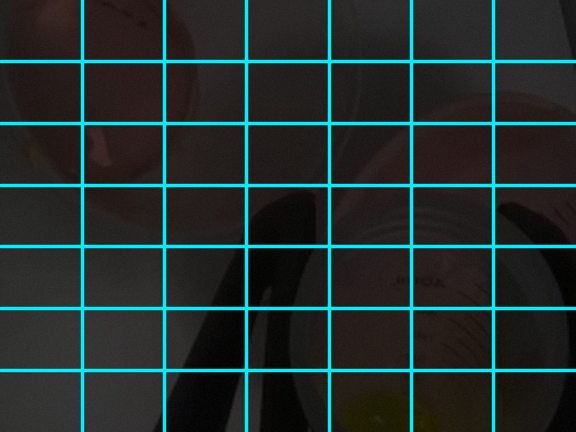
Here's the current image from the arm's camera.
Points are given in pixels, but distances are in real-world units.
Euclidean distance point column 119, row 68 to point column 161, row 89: 1.5 centimetres.
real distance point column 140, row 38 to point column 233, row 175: 5.7 centimetres.
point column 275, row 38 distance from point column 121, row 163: 7.3 centimetres.
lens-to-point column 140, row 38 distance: 25.8 centimetres.
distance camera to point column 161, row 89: 26.3 centimetres.
